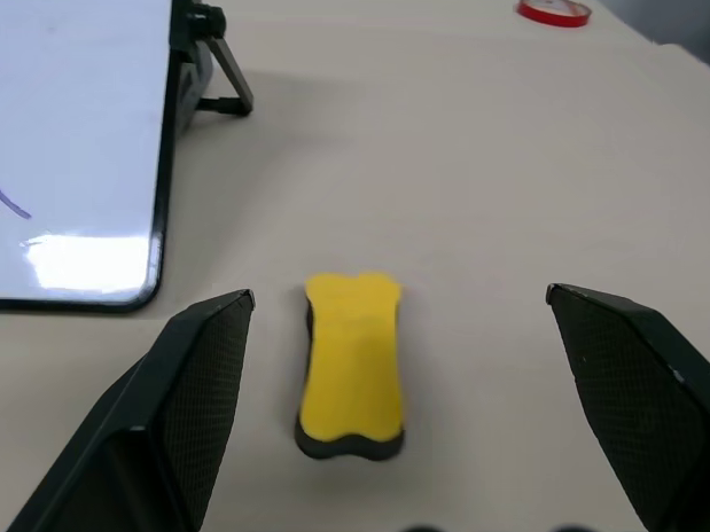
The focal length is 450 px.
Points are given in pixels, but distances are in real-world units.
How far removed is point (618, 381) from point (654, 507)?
1.9 cm

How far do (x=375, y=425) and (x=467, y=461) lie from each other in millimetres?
33

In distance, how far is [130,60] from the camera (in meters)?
0.190

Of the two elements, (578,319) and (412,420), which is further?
(412,420)

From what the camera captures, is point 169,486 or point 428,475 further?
point 428,475

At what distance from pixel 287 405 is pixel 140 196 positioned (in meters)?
0.102

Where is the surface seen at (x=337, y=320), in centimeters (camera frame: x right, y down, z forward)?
(-0.7, 2.1, 17.2)

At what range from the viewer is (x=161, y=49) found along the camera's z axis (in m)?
0.192

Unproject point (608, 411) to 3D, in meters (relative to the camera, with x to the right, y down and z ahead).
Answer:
(0.045, 0.026, 0.081)

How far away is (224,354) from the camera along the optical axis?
84mm

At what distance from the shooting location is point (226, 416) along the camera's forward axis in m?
0.084

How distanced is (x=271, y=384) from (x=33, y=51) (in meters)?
0.171

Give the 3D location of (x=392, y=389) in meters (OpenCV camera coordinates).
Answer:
(0.013, 0.042, 0.155)

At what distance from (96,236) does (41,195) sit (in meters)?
0.028

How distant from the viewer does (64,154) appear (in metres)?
0.182

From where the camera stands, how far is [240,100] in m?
0.282

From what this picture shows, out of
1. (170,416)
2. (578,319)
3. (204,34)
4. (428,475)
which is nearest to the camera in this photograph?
(170,416)

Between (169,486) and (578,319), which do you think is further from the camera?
(578,319)

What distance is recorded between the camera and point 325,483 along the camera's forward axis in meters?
0.144

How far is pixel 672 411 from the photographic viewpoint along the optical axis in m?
0.065

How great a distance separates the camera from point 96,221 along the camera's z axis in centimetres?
17.9

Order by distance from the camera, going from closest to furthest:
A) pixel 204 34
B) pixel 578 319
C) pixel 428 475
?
pixel 578 319, pixel 428 475, pixel 204 34

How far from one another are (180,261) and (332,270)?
0.068 meters
